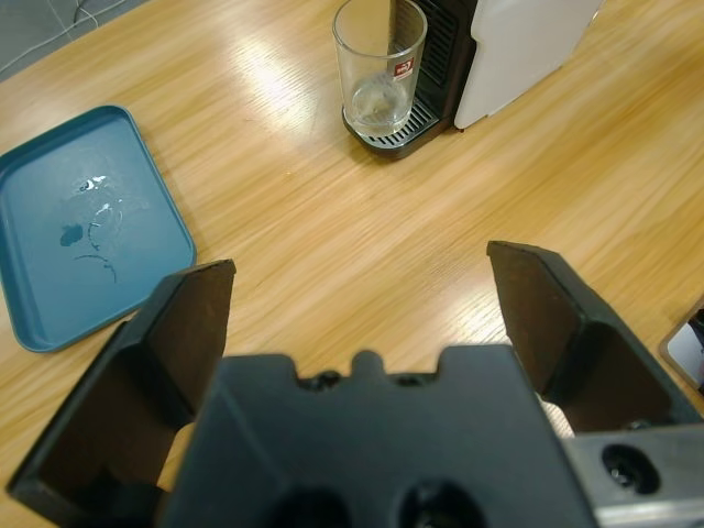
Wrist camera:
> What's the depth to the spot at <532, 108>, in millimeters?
357 mm
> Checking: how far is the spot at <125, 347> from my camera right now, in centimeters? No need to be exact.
7 cm
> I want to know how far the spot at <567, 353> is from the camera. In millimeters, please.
76 mm
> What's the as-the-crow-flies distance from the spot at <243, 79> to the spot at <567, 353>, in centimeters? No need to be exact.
43 cm
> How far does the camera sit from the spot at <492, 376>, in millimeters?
53 mm
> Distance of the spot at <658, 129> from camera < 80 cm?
yep
